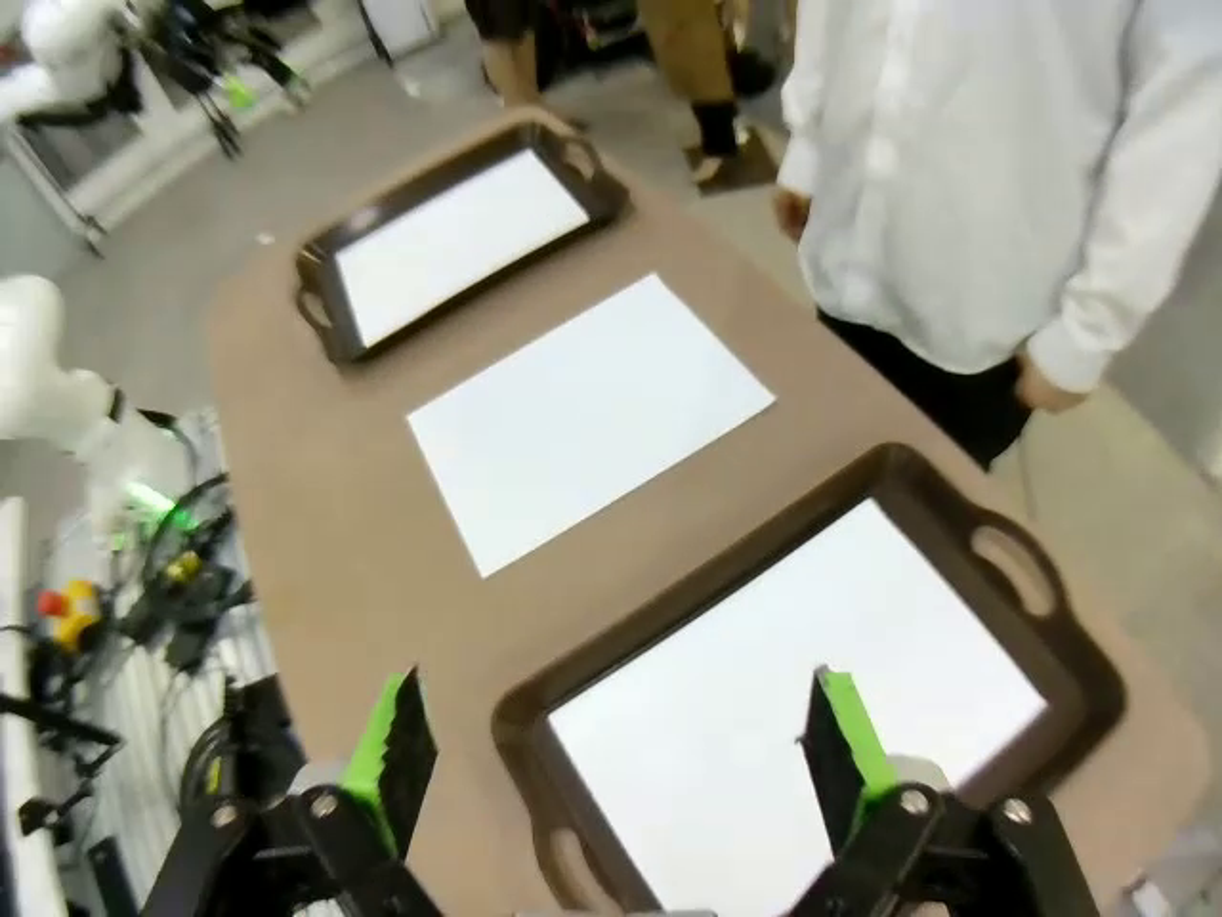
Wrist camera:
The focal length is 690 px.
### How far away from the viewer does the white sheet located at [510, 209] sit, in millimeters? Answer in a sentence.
The white sheet located at [510, 209] appears at a camera distance of 808 millimeters.

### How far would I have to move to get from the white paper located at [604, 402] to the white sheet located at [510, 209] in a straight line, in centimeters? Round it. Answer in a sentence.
The Euclidean distance from the white paper located at [604, 402] to the white sheet located at [510, 209] measures 34 centimeters.

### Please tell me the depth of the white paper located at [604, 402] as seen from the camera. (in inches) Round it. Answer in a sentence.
The distance from the camera to the white paper located at [604, 402] is 25 inches.

